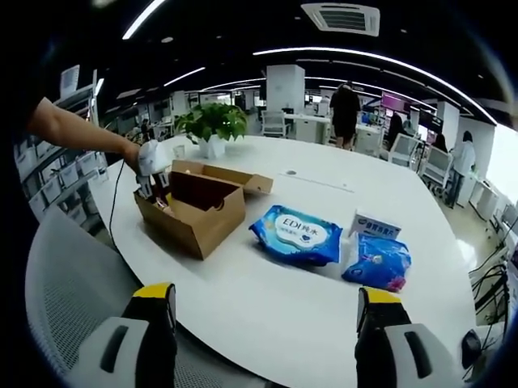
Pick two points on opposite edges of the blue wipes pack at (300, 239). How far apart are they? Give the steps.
Real span: about 17.4 cm
Endpoints: (252, 224), (339, 252)
Span in pixels = sqrt((339 - 252)^2 + (252 - 224)^2) = 91 px
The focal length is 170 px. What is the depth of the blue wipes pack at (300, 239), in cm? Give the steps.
Distance from the camera = focal length * real span / span in pixels = 170 * 17.4 / 91 = 32.5 cm
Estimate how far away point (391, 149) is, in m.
1.833
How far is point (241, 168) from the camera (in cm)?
70.4
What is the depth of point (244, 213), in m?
0.410
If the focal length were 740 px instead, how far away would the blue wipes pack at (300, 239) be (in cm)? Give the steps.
Distance from the camera = focal length * real span / span in pixels = 740 * 17.4 / 91 = 141.5 cm
